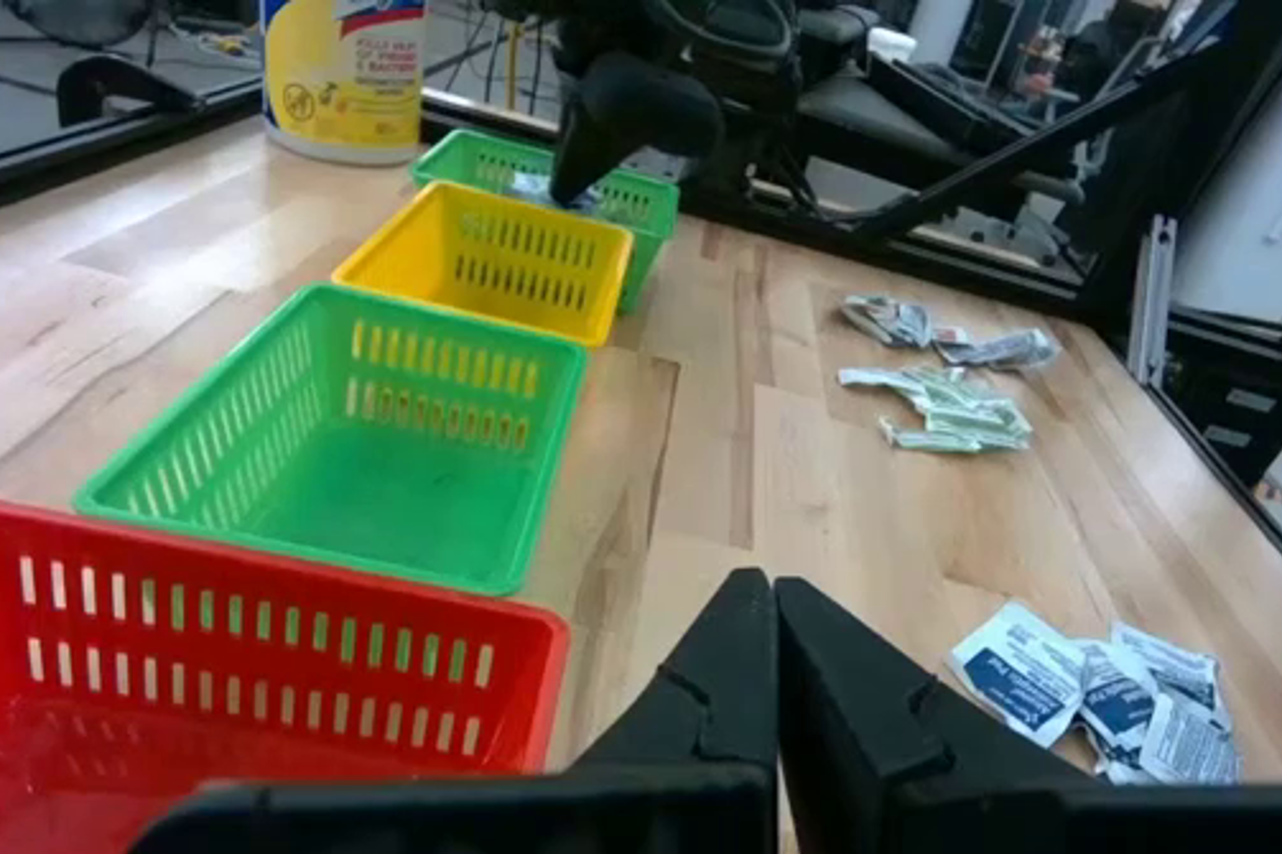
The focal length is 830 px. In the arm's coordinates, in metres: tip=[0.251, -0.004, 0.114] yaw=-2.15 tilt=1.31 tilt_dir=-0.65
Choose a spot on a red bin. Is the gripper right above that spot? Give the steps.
Red bin: pixel (192, 669)
Spot straight below the gripper: below the picture
Gap right in the picture: about -0.123 m
Gap up in the picture: about 0.073 m
Picture right, in the arm's axes = (cos(yaw), sin(yaw)) = (cos(-2.15), sin(-2.15)) = (-0.547, -0.837)
Picture up, in the arm's axes = (-sin(yaw), cos(yaw)) = (0.837, -0.547)
Move = gap right * picture right + gap up * picture up = -0.123 * (-0.547, -0.837) + 0.073 * (0.837, -0.547) = (0.128, 0.063) m
New position = tip + move = (0.251, -0.004) + (0.128, 0.063) = (0.379, 0.059) m
Distance to move = sqrt(0.128^2 + 0.063^2) = 0.143 m
Lined up (within 0.02 m)? 0.143 >= 0.02, so no
